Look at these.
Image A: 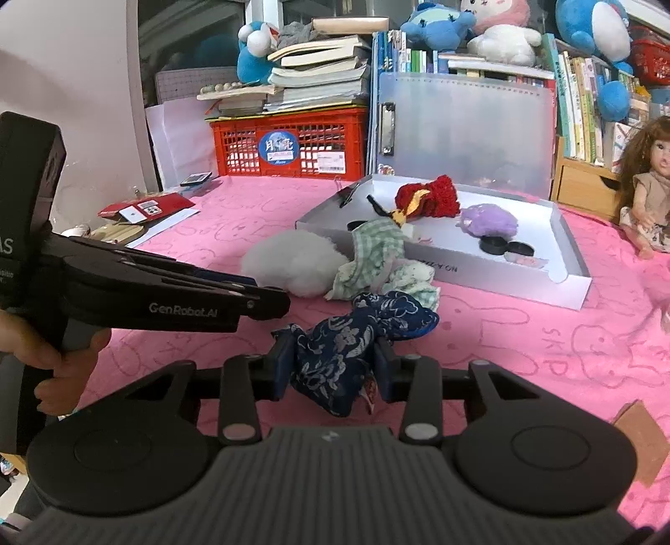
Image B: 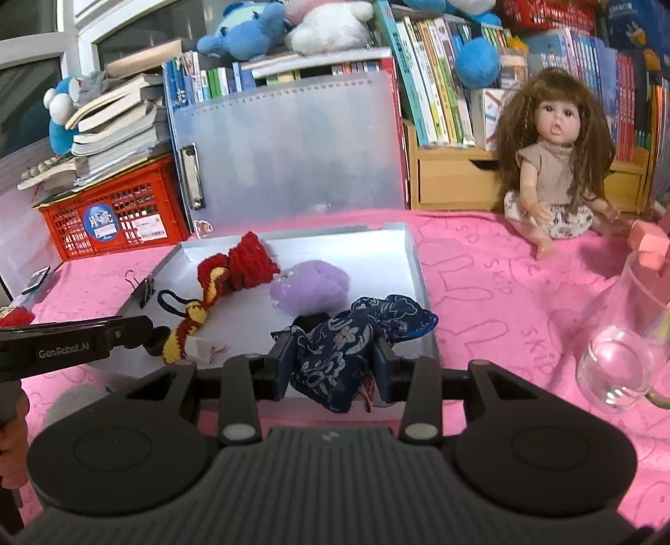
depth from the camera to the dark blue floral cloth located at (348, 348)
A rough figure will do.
Approximately 13 cm.

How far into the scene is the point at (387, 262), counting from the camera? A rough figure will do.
That's 34 cm.

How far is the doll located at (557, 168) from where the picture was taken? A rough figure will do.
The doll located at (557, 168) sits about 32 cm away.

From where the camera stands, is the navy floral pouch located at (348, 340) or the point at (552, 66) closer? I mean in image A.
The navy floral pouch located at (348, 340) is closer.

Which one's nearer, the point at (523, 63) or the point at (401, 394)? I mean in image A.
The point at (401, 394).

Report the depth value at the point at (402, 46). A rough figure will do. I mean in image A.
Its depth is about 45 cm.

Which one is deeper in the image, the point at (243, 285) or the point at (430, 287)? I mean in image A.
The point at (430, 287) is farther.

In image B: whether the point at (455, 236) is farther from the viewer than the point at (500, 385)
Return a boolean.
true

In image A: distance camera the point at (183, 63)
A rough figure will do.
The camera is 57 cm from the point at (183, 63).

